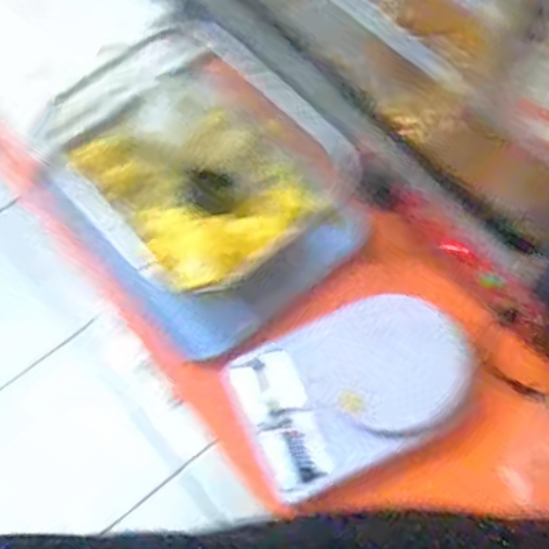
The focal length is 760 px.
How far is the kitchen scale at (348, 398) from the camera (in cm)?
63.5
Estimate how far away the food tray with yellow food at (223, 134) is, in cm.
69.2
